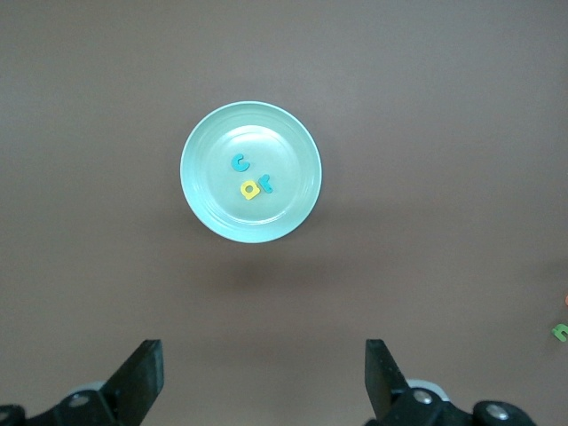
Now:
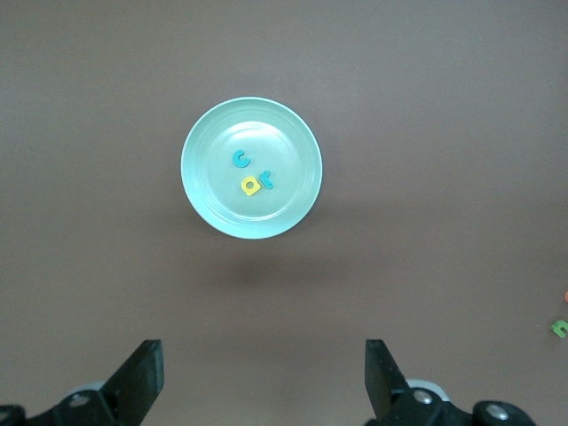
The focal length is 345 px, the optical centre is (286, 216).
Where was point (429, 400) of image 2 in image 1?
on the gripper
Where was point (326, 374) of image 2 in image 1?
[326, 379]
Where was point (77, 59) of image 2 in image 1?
[77, 64]
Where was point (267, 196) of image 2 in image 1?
[266, 200]
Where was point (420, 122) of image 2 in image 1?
[419, 126]
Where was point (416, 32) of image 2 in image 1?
[415, 36]
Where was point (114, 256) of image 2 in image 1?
[113, 260]
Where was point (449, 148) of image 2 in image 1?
[448, 152]
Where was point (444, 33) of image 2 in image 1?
[442, 37]
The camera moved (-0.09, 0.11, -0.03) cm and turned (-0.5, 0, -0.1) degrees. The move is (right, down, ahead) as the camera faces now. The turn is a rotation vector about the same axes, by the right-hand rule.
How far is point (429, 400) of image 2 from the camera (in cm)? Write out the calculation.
In image 1: it moves with the camera, so can't triangulate
Depth by eye ≈ 10.1 cm
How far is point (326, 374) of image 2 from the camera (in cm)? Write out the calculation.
In image 1: (326, 379)
Lens distortion: small
Without the rotation = (326, 379) rotated by (0.5, 0, 0.1) degrees = (326, 375)
Shift in y = 375 - 374 = 1 px, too small to triangulate
Depth by eye ≈ 57.1 cm
